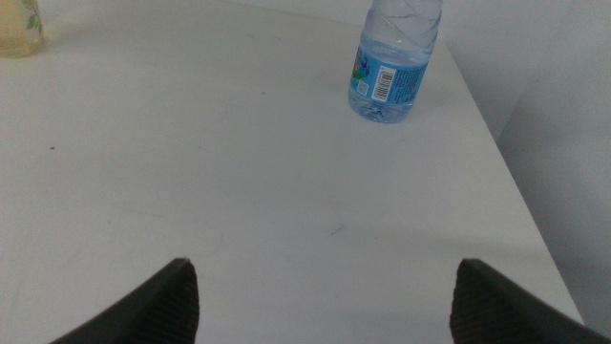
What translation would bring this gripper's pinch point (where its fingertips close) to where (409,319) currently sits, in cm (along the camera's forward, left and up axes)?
(13.1, -5.6, -5.2)

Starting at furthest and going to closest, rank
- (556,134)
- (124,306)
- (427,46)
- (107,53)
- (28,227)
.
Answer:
(556,134), (107,53), (427,46), (28,227), (124,306)

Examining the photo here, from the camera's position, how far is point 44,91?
36.9cm

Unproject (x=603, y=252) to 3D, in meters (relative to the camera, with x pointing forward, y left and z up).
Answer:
(0.469, -0.331, -0.085)

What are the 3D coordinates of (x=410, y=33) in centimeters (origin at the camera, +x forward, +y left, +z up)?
(37.5, -9.7, 12.1)

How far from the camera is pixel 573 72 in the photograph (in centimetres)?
55.4

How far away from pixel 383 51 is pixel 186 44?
0.743 feet

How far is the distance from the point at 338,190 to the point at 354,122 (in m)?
0.104

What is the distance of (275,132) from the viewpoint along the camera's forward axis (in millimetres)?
377

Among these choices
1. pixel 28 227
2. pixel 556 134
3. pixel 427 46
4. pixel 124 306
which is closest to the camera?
pixel 124 306

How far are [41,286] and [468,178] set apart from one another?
319 mm

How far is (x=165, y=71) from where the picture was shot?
42.9 cm

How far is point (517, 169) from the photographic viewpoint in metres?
0.649

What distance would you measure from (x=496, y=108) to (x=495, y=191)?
370mm

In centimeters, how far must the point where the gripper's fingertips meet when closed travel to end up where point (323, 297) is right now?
14.0

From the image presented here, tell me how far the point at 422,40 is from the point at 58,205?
31.1cm

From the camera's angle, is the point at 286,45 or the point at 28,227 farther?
the point at 286,45

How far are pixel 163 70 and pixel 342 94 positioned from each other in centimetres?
18.2

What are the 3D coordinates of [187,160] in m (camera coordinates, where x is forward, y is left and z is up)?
(0.329, 0.085, 0.011)

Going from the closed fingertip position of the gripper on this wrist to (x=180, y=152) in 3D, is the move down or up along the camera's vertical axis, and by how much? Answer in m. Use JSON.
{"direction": "up", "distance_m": 0.049}

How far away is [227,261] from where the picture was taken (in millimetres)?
262

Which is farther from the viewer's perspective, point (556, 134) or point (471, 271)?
point (556, 134)

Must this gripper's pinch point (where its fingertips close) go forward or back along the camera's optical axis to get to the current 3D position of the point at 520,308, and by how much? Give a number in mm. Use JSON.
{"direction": "back", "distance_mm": 32}

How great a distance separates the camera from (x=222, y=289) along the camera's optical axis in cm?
24.6

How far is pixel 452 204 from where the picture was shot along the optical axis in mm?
339

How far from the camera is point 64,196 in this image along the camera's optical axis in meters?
0.282

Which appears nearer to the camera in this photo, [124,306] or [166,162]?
[124,306]
